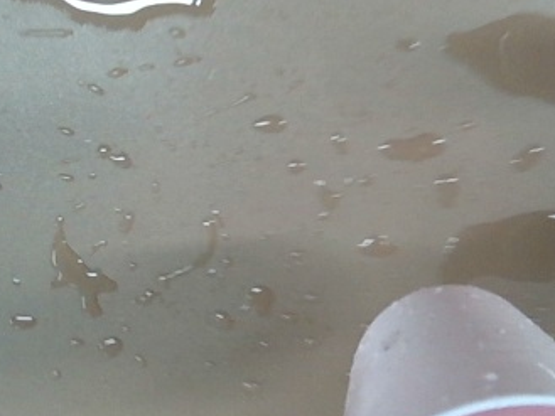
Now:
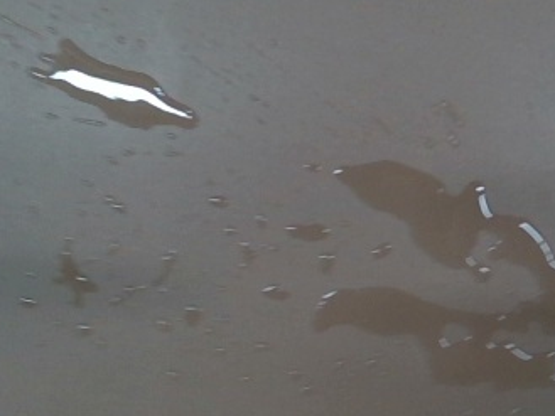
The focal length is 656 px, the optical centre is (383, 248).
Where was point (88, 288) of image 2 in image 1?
[104, 287]
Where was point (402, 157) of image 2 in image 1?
[543, 3]
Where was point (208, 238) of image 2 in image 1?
[264, 183]
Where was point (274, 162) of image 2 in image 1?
[344, 47]
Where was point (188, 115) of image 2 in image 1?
out of view
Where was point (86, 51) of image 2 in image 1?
out of view
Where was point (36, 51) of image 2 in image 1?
out of view
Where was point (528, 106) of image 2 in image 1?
out of view
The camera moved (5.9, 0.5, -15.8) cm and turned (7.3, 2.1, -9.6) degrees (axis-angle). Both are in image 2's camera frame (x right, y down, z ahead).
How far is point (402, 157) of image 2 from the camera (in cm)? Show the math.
In image 1: (543, 3)
Lens distortion: small
Corrected for the turn = (543, 3) rotated by (-7.3, -2.1, 9.6) degrees = (543, 122)
Disparity in x = 543 - 402 = 141 px
Pixels from centre = 543 - 383 = 160 px
Depth = (focal length · move right - pixels from centre · move ahead) / disparity = (656 · 5.9 - 160 · (-15.8)) / 141 = (3870.4 - (-2528)) / 141 = 6398.4 / 141 = 45.4 cm
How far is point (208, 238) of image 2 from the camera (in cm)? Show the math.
In image 1: (264, 183)
Lens distortion: small
Corrected for the turn = (264, 183) rotated by (-7.3, -2.1, 9.6) degrees = (245, 245)
Disparity in x = 245 - 208 = 37 px
Pixels from centre = 245 - 383 = -138 px
Depth = (focal length · move right - pixels from centre · move ahead) / disparity = (656 · 5.9 - (-138) · (-15.8)) / 37 = (3870.4 - 2180.4) / 37 = 1690 / 37 = 45.7 cm
